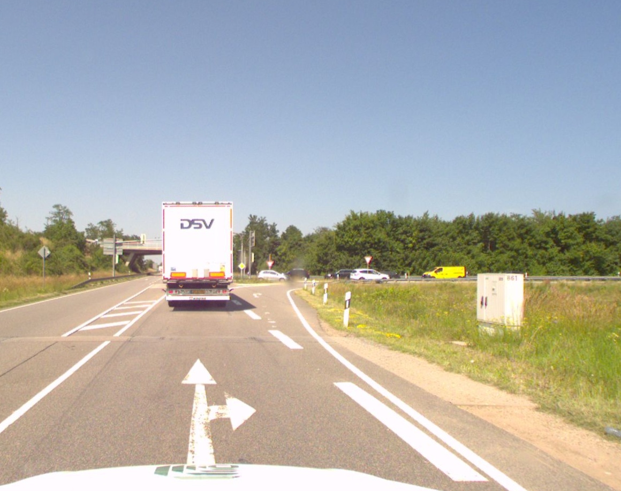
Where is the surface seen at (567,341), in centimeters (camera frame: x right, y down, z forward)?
(433, 170, 1045)

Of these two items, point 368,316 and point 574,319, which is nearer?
point 574,319

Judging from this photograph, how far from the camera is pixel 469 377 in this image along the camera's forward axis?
7878mm

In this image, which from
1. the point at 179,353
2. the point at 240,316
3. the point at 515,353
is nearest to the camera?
the point at 179,353

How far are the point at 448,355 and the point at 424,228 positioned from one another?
75.1 meters

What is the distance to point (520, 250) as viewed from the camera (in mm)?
84508

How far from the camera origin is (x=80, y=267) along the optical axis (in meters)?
56.4

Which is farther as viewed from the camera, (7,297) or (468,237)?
(468,237)

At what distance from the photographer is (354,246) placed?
80.1m

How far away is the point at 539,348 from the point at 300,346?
412 cm

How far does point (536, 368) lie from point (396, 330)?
5692mm

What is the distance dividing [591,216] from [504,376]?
92779 millimetres

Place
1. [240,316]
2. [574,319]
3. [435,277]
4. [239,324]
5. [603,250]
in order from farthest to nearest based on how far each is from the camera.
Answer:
[603,250], [435,277], [240,316], [239,324], [574,319]

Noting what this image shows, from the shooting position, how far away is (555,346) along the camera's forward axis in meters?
10.0

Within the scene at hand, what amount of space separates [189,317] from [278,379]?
9458 millimetres

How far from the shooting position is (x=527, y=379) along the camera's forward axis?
7.58 meters

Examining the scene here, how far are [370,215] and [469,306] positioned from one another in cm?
6645

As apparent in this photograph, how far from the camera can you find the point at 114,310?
59.1 ft

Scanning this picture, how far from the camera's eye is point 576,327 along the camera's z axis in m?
11.6

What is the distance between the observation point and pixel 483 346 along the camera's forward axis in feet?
36.9

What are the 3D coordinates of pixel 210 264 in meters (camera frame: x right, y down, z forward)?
(-3.72, 0.66, 18.44)

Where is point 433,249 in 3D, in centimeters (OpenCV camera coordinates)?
(1654, 71, 8180)

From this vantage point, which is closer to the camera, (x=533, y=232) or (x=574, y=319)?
(x=574, y=319)
